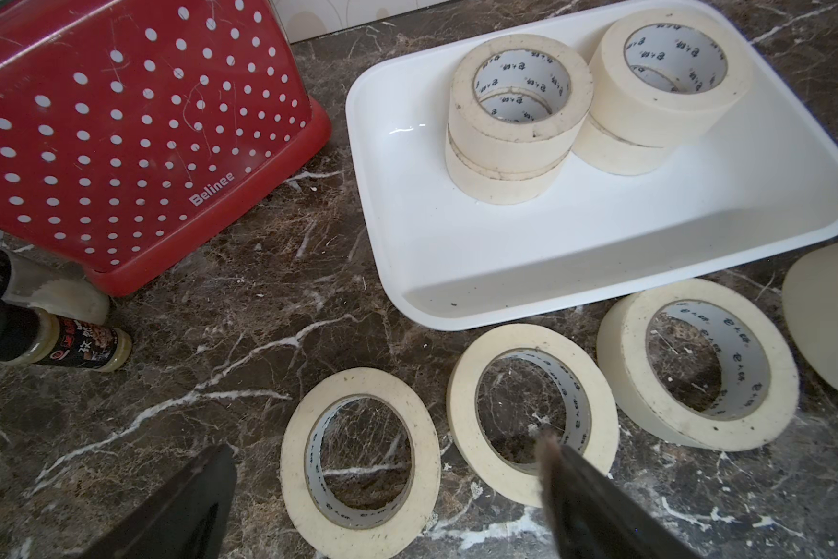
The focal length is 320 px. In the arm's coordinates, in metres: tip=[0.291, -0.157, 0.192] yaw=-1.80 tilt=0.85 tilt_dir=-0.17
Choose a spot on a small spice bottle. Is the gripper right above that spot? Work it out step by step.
Small spice bottle: at (30, 339)
Spot straight below the gripper: (403, 432)
Offset right in the picture: about -0.264 m
Offset up in the picture: about 0.062 m
Picture right, in the arm's axes = (cos(yaw), sin(yaw)) = (cos(-1.80), sin(-1.80)) = (-0.227, -0.974)
Picture up, in the arm's axes = (-sin(yaw), cos(yaw)) = (0.974, -0.227)
Move = offset right * picture right + offset up * picture up = -0.264 * (-0.227, -0.974) + 0.062 * (0.974, -0.227) = (0.120, 0.243) m
New position = tip + move = (0.291, -0.157) + (0.120, 0.243) = (0.411, 0.086) m
Distance to move = sqrt(0.120^2 + 0.243^2) = 0.271 m
Lined up (within 0.02 m)? 0.271 >= 0.02, so no
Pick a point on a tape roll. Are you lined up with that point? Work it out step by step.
Tape roll: at (747, 417)
Spot straight below the gripper: (403, 432)
Offset right in the picture: about 0.235 m
Offset up in the picture: about 0.010 m
Picture right, in the arm's axes = (cos(yaw), sin(yaw)) = (cos(-1.80), sin(-1.80)) = (-0.227, -0.974)
Picture up, in the arm's axes = (-sin(yaw), cos(yaw)) = (0.974, -0.227)
Move = offset right * picture right + offset up * picture up = 0.235 * (-0.227, -0.974) + 0.010 * (0.974, -0.227) = (-0.044, -0.231) m
New position = tip + move = (0.291, -0.157) + (-0.044, -0.231) = (0.247, -0.388) m
Distance to move = sqrt((-0.044)^2 + (-0.231)^2) = 0.235 m
Lined up (within 0.02 m)? 0.235 >= 0.02, so no
